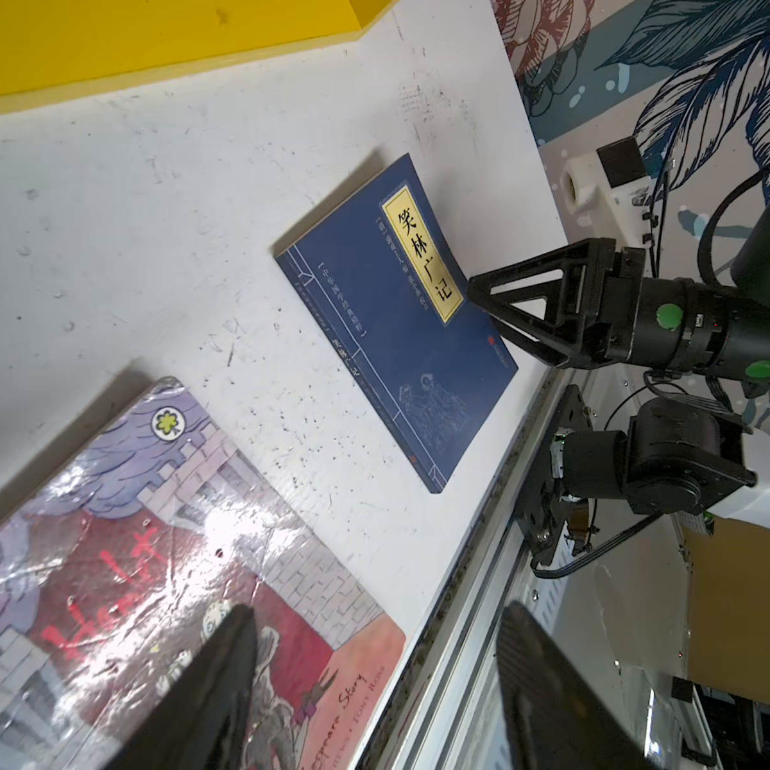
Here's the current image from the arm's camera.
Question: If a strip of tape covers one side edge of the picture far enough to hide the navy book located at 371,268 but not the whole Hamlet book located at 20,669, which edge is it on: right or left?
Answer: Right.

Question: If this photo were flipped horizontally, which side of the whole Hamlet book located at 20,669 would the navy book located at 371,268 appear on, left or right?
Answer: Left.

